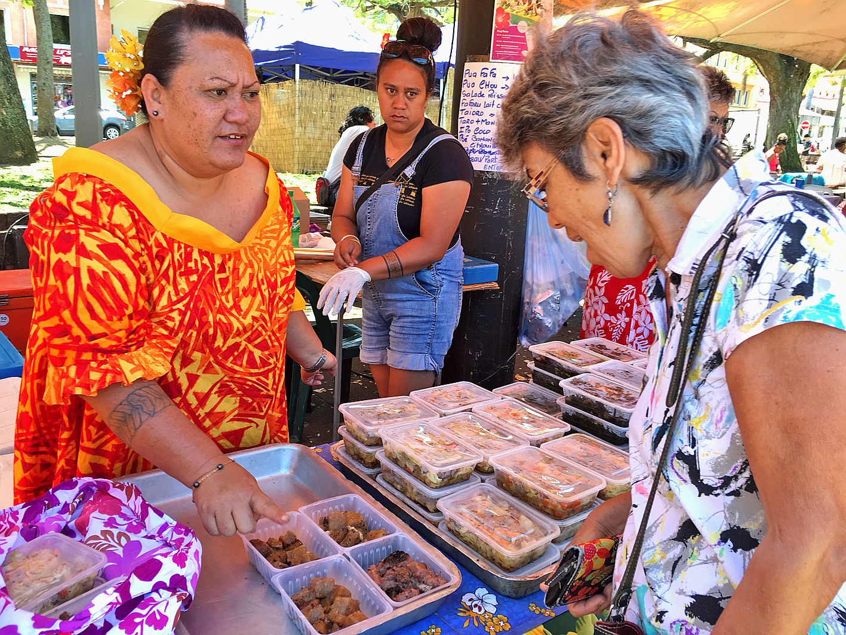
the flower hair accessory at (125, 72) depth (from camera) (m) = 1.75
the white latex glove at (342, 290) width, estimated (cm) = 10
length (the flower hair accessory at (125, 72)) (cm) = 17
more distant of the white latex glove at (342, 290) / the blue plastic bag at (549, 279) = blue plastic bag
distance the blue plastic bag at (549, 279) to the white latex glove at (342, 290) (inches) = 53
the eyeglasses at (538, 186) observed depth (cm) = 135
